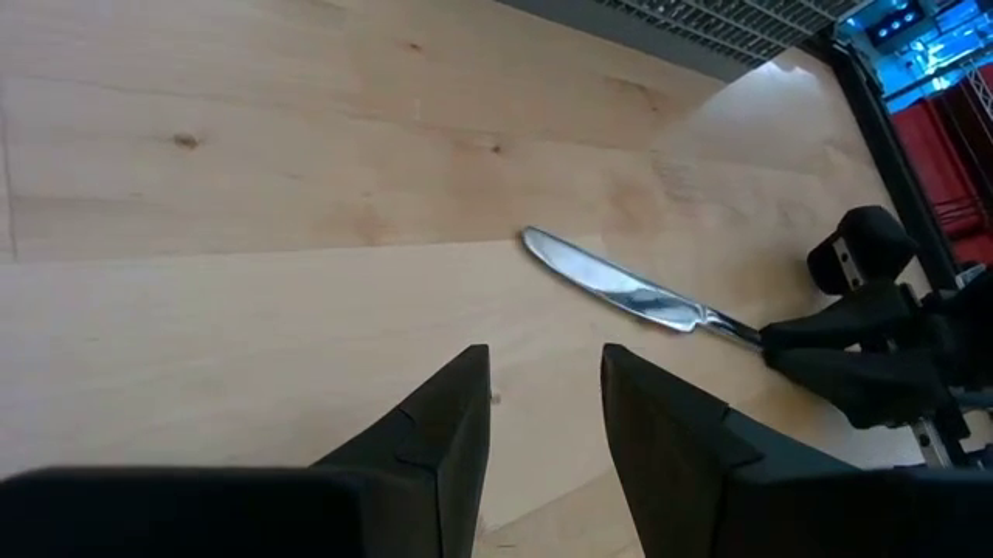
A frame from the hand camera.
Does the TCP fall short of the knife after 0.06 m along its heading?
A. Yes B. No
A. Yes
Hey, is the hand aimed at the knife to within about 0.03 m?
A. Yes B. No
B. No
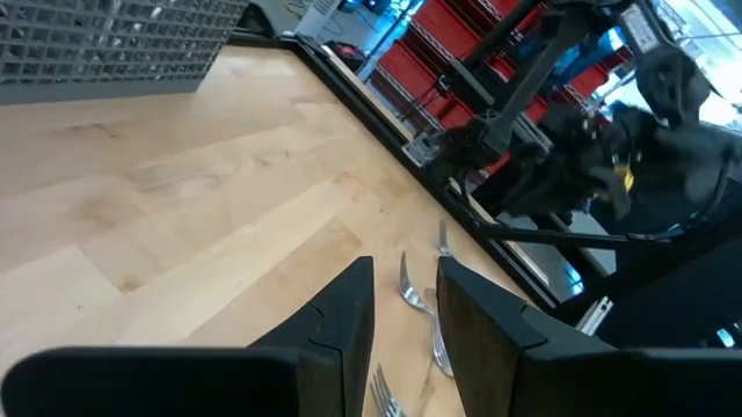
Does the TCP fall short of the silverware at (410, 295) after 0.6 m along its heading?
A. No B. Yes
A. No
